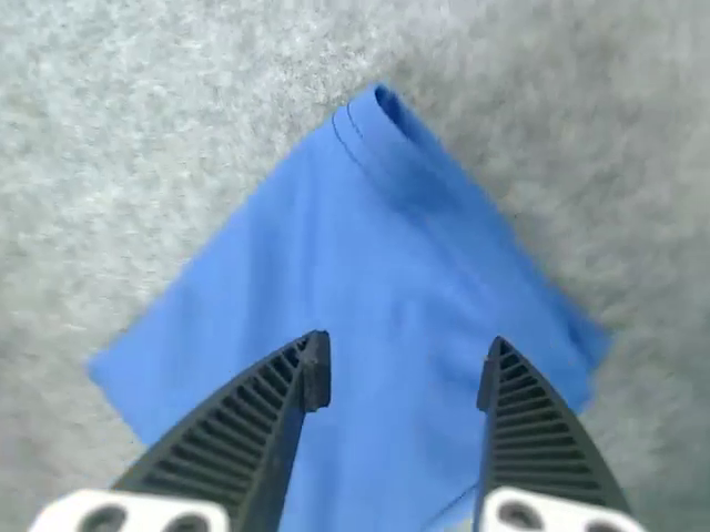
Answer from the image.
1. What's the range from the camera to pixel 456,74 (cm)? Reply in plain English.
Roughly 19.9 cm from the viewpoint.
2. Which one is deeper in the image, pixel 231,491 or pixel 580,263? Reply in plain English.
It's pixel 580,263.
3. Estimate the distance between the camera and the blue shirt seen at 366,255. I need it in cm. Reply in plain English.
Roughly 21.0 cm from the viewpoint.
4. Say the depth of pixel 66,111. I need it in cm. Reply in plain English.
Roughly 22.2 cm from the viewpoint.
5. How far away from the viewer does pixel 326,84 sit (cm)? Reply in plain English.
It's 20.6 cm away.
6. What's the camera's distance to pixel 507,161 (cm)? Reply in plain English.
It's about 19.9 cm away.
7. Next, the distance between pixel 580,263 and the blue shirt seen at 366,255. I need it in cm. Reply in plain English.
8.5 cm
